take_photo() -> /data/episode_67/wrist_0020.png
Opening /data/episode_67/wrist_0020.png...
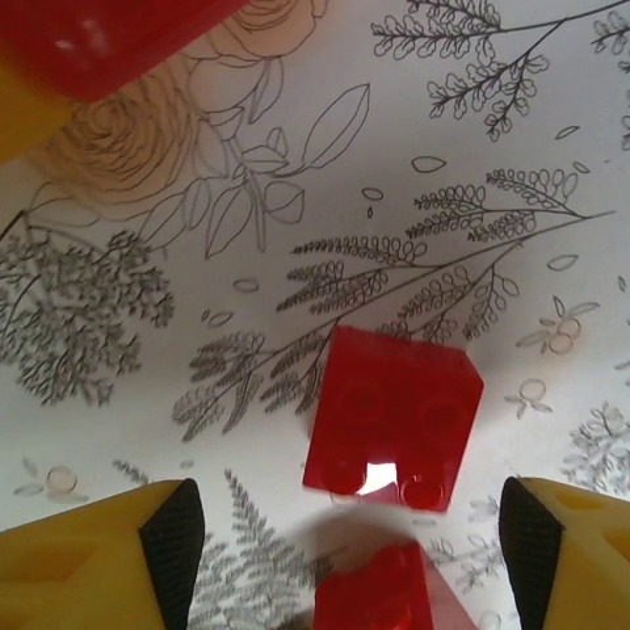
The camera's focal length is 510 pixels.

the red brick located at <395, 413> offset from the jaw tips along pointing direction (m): 0.014
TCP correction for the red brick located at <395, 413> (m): right by 0.009 / up by 0.009
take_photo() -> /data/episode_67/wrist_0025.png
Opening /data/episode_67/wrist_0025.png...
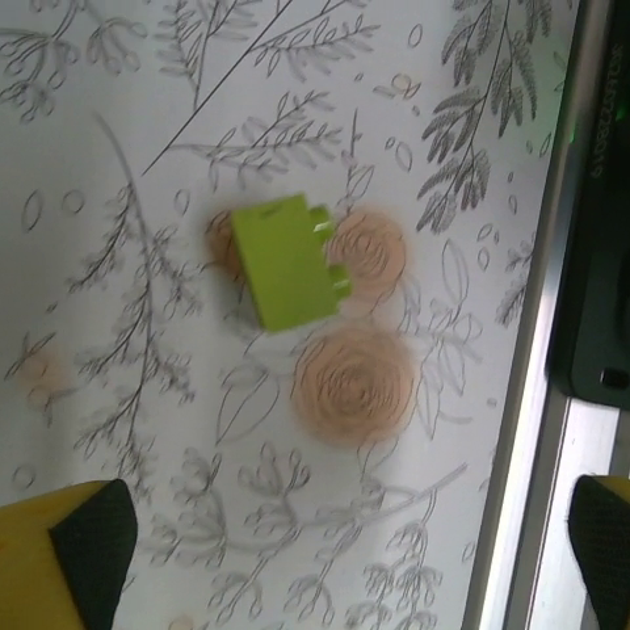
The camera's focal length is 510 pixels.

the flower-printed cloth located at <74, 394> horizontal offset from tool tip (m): left by 0.079
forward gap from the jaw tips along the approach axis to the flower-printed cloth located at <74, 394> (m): 0.052
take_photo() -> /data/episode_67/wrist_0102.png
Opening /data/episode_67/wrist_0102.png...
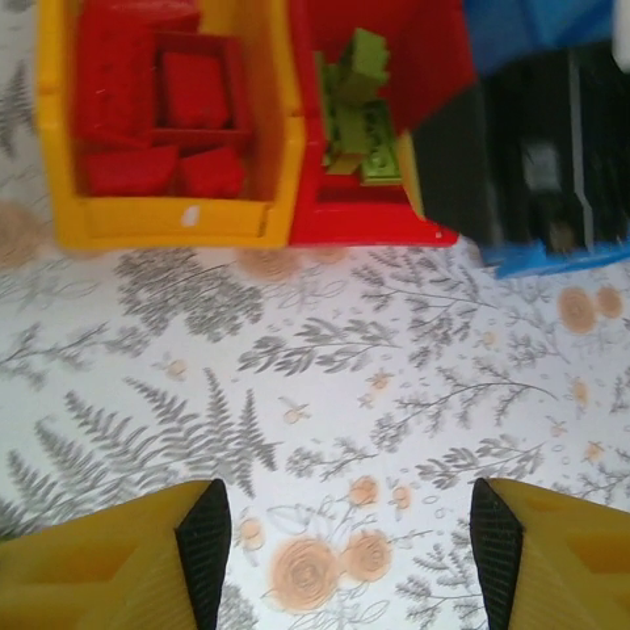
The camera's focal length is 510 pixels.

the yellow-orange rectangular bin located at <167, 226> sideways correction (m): left by 0.093
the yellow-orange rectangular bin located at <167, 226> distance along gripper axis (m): 0.192
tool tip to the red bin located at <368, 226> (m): 0.238
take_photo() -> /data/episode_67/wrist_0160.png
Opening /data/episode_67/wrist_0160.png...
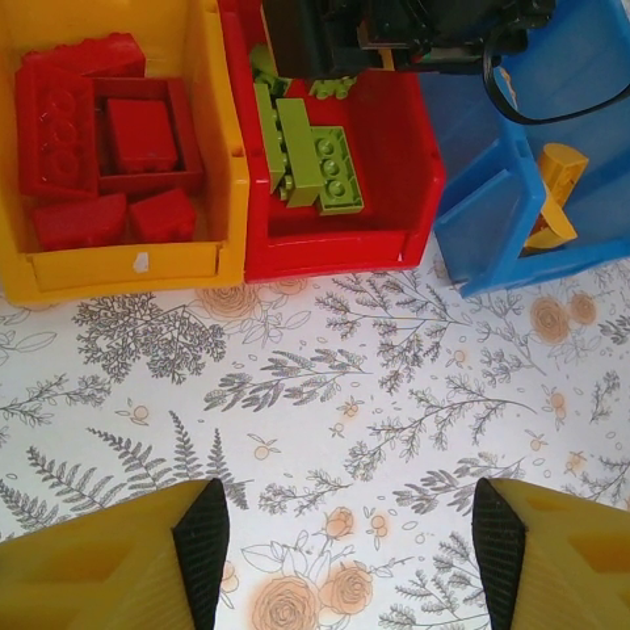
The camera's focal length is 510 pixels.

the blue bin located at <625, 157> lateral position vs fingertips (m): right by 0.209
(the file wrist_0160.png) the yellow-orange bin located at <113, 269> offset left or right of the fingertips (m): left by 0.120
